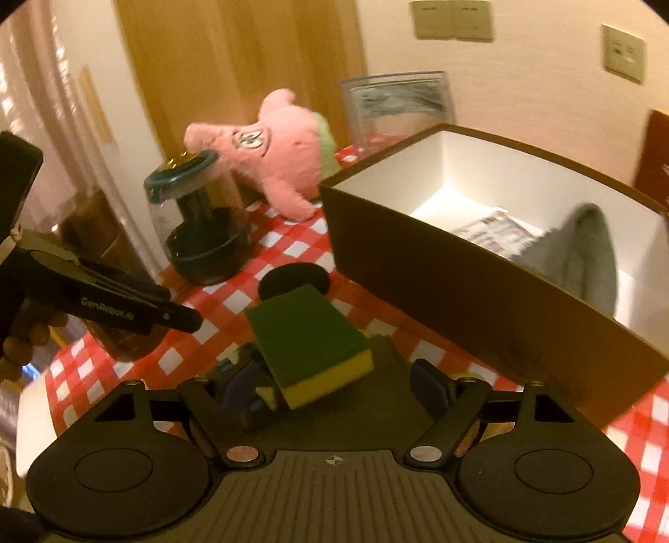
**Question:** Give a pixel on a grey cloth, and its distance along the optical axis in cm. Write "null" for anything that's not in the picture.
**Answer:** (581, 255), 23.9 cm

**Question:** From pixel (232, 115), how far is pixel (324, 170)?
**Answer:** 18.0 cm

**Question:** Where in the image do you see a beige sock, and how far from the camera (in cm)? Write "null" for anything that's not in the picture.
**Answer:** null

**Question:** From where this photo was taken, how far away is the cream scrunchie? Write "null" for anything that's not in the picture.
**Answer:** null

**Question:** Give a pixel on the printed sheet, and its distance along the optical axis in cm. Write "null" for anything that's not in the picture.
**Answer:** (494, 230), 37.6 cm

